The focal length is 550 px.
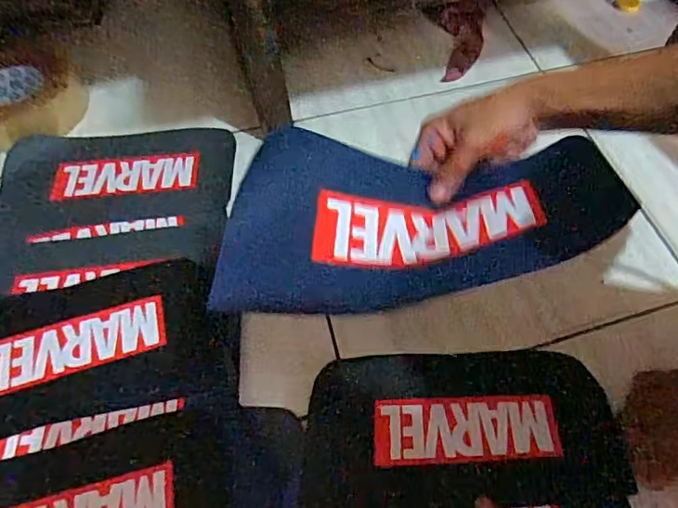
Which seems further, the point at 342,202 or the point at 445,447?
the point at 445,447

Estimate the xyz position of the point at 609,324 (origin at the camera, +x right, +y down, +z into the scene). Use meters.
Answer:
(0.290, 0.075, 0.557)

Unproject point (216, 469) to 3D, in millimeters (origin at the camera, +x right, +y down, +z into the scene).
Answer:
(-104, 189, 520)

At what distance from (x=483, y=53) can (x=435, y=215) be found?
1.884 ft

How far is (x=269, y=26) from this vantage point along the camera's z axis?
2.682 ft

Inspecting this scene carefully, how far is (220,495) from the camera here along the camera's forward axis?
1.667 ft

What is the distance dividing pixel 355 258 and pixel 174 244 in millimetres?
336

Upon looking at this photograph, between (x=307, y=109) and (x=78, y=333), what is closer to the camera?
(x=78, y=333)

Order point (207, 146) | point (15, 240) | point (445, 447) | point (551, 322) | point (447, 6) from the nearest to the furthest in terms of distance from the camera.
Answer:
point (445, 447) < point (551, 322) < point (15, 240) < point (207, 146) < point (447, 6)

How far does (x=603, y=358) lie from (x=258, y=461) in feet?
1.136

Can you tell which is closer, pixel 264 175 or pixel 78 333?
pixel 264 175

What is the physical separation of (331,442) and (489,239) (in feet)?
0.838

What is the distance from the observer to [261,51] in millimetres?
854

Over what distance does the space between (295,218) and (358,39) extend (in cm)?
54.7

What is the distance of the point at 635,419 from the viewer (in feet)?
1.631

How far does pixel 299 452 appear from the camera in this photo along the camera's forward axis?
1.690ft

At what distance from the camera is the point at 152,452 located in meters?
0.534

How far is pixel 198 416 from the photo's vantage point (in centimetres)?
54.6

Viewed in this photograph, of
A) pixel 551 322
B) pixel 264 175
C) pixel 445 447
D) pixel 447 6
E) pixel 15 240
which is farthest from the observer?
pixel 447 6

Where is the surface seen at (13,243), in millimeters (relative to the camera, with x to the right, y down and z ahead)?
(-360, -15, 676)

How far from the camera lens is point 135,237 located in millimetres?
670

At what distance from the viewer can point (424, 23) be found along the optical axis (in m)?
0.847

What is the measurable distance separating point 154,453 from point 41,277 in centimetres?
24.8
